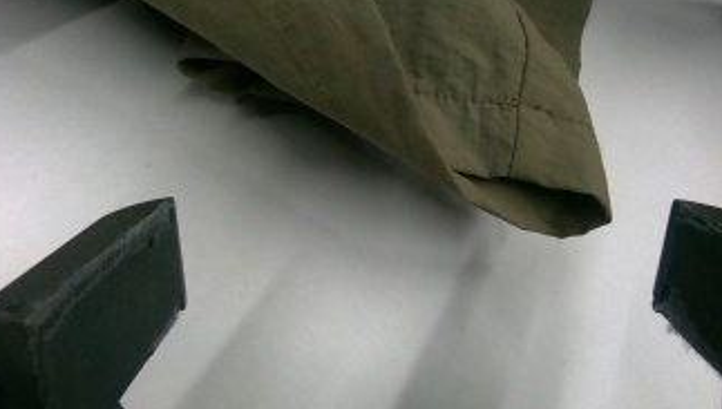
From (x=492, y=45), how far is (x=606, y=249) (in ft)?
0.263

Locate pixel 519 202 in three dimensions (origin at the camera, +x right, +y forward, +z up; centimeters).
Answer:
(4.4, 13.4, 0.1)

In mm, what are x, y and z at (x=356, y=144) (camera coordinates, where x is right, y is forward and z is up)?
(-1, 164, 21)

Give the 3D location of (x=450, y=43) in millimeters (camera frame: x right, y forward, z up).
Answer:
(25, 135, 46)

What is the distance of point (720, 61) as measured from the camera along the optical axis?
0.793ft

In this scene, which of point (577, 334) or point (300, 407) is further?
point (577, 334)

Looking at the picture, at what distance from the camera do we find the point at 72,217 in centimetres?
13.1

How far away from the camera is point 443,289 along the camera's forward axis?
0.141m

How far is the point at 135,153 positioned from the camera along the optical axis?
0.145 meters

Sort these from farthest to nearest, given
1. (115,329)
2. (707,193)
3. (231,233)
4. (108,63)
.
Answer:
(707,193) → (108,63) → (231,233) → (115,329)

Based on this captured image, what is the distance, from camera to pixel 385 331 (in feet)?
0.429

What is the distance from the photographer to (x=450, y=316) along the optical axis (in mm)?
137

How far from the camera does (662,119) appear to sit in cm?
20.5

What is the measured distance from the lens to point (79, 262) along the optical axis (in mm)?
62

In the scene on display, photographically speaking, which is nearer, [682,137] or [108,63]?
[108,63]

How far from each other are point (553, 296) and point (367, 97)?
3.25 inches

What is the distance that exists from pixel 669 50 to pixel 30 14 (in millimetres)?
281

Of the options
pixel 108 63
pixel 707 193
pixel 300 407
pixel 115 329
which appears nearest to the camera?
pixel 115 329

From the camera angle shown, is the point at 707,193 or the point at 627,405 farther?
the point at 707,193

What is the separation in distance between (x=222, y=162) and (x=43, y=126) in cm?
5.2

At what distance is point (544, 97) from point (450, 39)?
0.031 m

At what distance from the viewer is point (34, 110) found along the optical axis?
146 mm

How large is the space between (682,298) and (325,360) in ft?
0.263
